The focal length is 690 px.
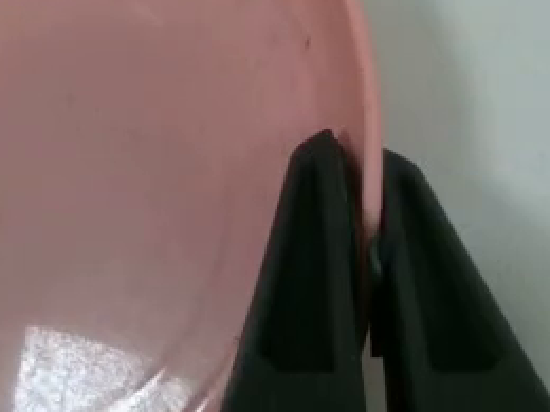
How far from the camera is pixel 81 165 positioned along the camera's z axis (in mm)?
158

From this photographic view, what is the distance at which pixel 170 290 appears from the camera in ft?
0.480

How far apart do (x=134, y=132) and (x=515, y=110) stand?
0.274ft

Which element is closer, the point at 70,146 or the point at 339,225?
the point at 339,225

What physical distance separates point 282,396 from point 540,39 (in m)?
0.105

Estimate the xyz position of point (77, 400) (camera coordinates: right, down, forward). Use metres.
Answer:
(-0.041, 0.040, 0.145)

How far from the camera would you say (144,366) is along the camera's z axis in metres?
0.143

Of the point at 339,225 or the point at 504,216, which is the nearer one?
the point at 339,225

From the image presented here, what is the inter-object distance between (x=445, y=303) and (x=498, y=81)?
73mm

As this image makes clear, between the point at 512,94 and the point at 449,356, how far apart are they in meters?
0.079

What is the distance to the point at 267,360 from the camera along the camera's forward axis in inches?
3.18

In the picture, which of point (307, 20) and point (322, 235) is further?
point (307, 20)

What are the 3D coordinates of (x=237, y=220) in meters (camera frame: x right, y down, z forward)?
(-0.008, 0.003, 0.145)

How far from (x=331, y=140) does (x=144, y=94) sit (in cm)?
5.6

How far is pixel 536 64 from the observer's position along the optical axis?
0.143 meters

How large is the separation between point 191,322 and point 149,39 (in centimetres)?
6.5

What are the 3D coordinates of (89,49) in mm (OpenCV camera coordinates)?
(-44, -37, 162)

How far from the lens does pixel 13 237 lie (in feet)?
0.519

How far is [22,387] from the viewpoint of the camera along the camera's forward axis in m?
0.148

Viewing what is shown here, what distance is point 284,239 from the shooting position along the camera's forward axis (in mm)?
99

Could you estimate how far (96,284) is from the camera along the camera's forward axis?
0.151m
